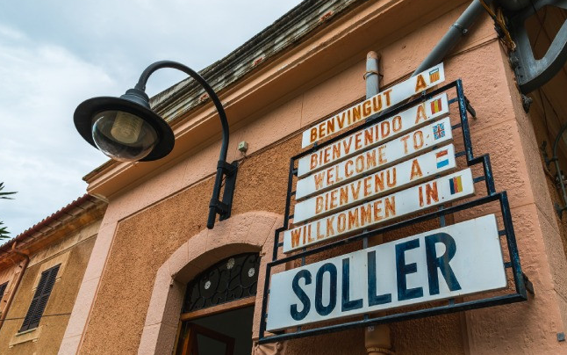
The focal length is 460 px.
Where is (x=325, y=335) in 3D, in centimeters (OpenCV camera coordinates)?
(27, 102, 291)

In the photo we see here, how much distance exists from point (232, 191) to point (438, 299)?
2571 millimetres

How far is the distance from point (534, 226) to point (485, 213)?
253 millimetres

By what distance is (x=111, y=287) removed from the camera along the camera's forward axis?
5115 mm

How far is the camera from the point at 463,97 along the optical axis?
9.02 ft

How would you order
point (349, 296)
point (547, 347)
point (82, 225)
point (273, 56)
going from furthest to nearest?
point (82, 225) → point (273, 56) → point (349, 296) → point (547, 347)

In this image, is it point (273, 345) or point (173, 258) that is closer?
point (273, 345)

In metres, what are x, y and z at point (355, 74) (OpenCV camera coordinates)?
(0.64, -0.90, 4.00)

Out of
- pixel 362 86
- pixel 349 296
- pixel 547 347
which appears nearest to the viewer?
pixel 547 347

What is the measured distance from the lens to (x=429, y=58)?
322cm

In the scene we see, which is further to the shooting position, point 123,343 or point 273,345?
point 123,343

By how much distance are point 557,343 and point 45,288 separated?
756 centimetres

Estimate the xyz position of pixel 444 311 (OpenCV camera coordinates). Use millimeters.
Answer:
(782, 650, 2166)

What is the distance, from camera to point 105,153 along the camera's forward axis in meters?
3.63

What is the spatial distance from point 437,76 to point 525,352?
1.71 metres

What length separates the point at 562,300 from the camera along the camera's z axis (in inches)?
85.4

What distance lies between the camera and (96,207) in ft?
23.6

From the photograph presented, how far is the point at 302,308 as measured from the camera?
9.14ft

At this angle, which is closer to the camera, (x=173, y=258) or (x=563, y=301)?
(x=563, y=301)

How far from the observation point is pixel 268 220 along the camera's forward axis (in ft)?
12.5

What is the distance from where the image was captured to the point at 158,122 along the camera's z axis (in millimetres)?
3583

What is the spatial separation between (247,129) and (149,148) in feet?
4.27

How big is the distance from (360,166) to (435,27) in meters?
1.42
